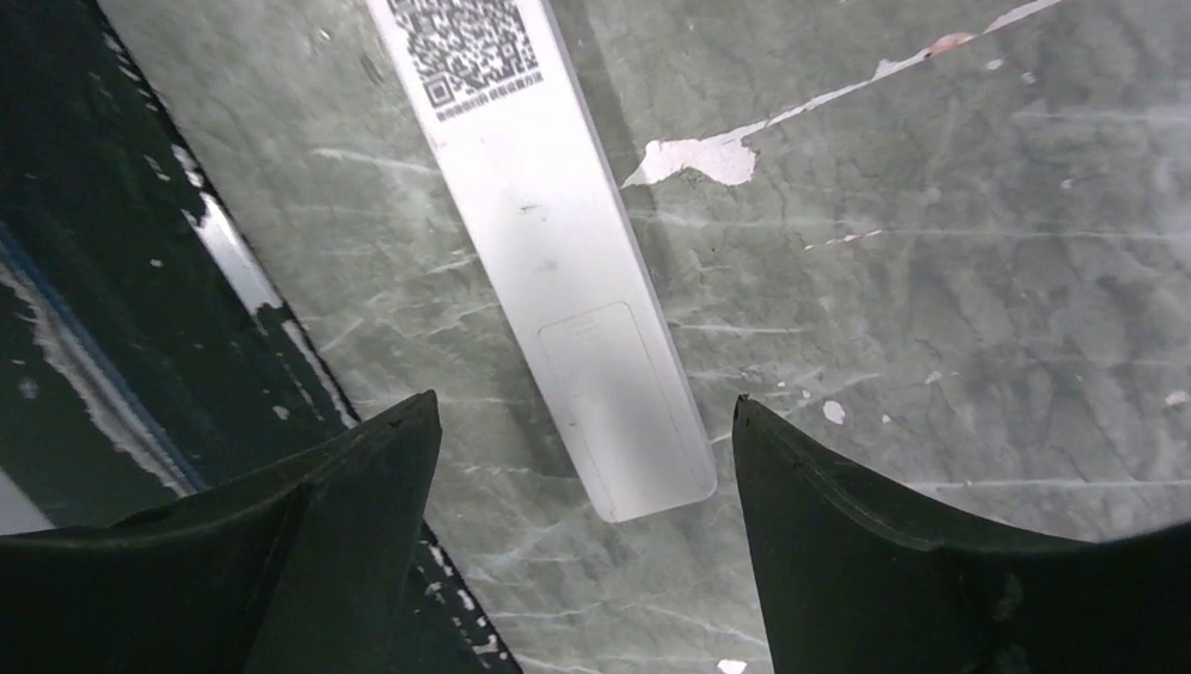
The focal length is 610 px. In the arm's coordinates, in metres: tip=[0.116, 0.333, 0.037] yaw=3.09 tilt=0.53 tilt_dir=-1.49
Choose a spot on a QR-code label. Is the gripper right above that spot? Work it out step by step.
QR-code label: pixel (469, 48)
Going straight down, the gripper lands at: (586, 395)
Error right in the picture: about -0.023 m
Error up in the picture: about 0.082 m
Picture right, in the arm's axes = (cos(yaw), sin(yaw)) = (cos(3.09), sin(3.09)) = (-0.999, 0.052)
Picture up, in the arm's axes = (-sin(yaw), cos(yaw)) = (-0.052, -0.999)
Move = error right * picture right + error up * picture up = -0.023 * (-0.999, 0.052) + 0.082 * (-0.052, -0.999) = (0.019, -0.083) m
New position = tip + move = (0.116, 0.333) + (0.019, -0.083) = (0.135, 0.250) m
Length of the move = sqrt(0.019^2 + (-0.083)^2) = 0.085 m
Lined up (within 0.02 m)? 0.085 >= 0.02, so no
